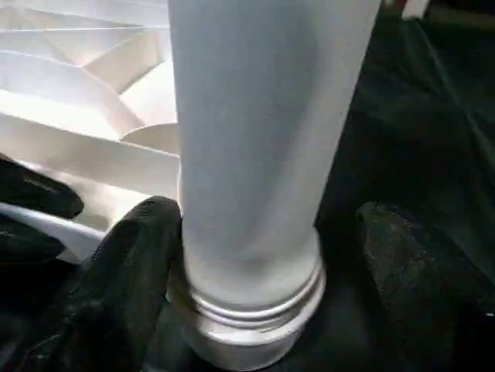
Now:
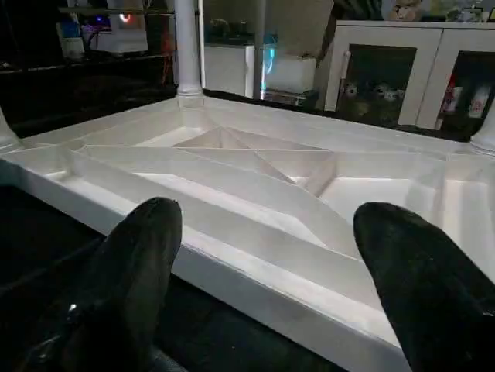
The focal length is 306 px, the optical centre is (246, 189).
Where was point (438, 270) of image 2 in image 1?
on the gripper
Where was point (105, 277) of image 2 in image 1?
on the gripper
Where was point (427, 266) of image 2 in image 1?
on the gripper
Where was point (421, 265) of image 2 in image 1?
on the gripper
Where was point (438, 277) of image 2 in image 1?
on the gripper
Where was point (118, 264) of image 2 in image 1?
on the gripper
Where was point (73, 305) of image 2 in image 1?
on the gripper
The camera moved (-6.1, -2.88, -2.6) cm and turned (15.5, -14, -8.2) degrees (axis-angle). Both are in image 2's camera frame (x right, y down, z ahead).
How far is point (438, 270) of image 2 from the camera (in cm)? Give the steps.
In image 1: it moves with the camera, so can't triangulate
Depth by eye: about 6.5 cm
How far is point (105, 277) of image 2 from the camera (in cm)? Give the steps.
In image 1: it moves with the camera, so can't triangulate
Depth by eye: about 6.1 cm
